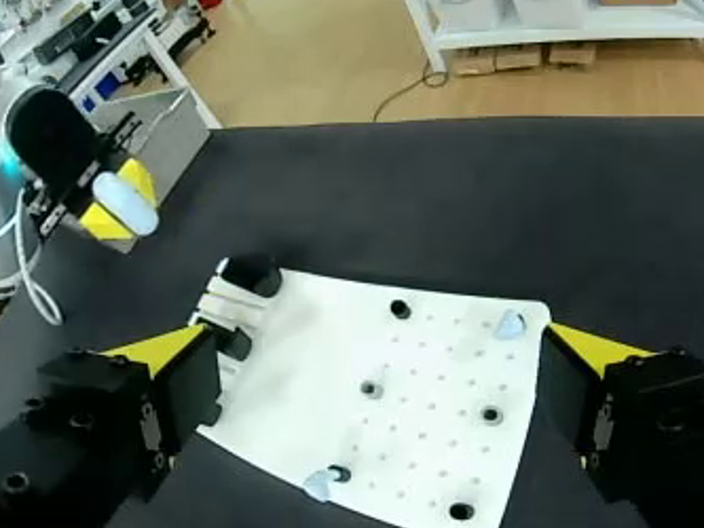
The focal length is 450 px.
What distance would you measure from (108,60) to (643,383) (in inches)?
81.26

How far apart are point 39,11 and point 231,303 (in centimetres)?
467.5

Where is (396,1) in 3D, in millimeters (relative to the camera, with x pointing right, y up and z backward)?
(238, 1505, -2247)

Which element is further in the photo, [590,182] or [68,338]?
[68,338]

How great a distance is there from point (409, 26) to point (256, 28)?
1451mm

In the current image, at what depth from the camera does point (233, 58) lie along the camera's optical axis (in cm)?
277.3

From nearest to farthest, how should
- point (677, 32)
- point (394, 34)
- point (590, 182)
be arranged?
point (590, 182) → point (677, 32) → point (394, 34)

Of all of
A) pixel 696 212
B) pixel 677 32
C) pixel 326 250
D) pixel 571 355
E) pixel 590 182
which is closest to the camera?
pixel 571 355

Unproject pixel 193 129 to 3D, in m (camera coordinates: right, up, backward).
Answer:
(-0.222, 0.176, -0.571)

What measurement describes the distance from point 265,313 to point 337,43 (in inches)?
88.64

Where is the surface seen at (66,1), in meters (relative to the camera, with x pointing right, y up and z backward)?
(-3.001, 2.434, -3.262)

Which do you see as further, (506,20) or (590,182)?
(506,20)

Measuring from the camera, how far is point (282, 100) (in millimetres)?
2143

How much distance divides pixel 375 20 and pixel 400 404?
7.899ft

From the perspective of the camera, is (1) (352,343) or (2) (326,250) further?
(2) (326,250)

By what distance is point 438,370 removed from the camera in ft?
0.91

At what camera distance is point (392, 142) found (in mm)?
424

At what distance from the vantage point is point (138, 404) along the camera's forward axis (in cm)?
7.6

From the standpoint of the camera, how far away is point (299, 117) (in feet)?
6.48

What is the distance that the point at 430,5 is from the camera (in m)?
1.49

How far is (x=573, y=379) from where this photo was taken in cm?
8.5

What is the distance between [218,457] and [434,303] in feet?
0.67

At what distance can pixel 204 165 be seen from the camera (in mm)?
559
